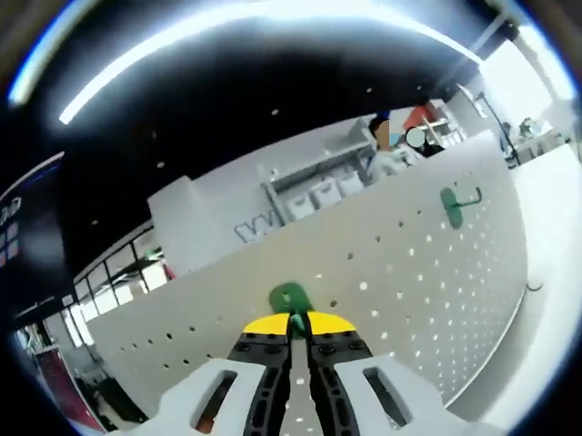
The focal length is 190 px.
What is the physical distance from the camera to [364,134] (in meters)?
2.33

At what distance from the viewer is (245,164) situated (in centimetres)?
263.8

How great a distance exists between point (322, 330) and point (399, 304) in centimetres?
9.0

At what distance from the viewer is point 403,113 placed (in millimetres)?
2949

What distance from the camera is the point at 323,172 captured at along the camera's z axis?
8.603 ft

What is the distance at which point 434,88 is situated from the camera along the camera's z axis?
8.378 feet

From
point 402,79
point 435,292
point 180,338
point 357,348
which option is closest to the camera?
point 357,348

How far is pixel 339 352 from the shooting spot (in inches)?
2.42

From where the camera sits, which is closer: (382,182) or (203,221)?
(382,182)

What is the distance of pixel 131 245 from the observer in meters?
2.77

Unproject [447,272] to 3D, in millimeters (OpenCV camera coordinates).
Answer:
(149, 48, 140)

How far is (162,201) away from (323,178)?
2.42 m

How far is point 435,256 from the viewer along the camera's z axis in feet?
0.46

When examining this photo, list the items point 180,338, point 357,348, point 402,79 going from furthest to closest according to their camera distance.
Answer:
point 402,79
point 180,338
point 357,348

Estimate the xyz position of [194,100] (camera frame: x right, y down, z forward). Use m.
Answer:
(-1.032, -1.253, 1.490)

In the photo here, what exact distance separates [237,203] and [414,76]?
371.9cm

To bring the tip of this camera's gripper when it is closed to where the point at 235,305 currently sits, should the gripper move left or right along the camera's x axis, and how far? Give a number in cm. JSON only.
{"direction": "left", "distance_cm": 3.7}

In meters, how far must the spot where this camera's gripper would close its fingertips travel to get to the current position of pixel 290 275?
0.01

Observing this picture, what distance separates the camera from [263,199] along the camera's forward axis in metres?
2.60

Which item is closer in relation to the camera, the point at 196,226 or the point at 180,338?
the point at 180,338

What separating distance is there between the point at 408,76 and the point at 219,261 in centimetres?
379.9

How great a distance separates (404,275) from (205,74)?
2.07 metres

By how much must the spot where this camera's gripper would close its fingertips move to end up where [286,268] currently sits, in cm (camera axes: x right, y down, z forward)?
(-0.3, -2.0, 0.2)

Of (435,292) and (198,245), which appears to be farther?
(198,245)

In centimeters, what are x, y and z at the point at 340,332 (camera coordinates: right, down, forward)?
(2.1, 5.1, 7.7)

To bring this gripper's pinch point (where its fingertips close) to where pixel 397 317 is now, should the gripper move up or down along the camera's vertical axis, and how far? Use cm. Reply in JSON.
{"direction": "down", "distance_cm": 2.8}

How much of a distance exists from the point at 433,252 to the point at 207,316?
0.19 m
